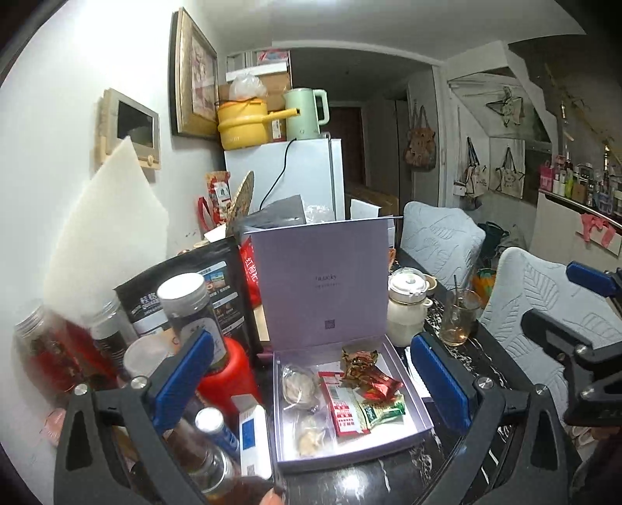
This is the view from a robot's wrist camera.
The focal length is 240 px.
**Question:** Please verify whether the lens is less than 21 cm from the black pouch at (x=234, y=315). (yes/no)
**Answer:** no

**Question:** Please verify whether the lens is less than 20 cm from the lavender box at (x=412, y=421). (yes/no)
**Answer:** no

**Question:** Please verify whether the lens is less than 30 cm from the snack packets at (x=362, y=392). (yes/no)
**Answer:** no

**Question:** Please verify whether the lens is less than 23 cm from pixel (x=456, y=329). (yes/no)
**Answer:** no

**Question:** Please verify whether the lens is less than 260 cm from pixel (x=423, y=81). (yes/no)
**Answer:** yes

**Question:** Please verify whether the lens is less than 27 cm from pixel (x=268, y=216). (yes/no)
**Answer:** no

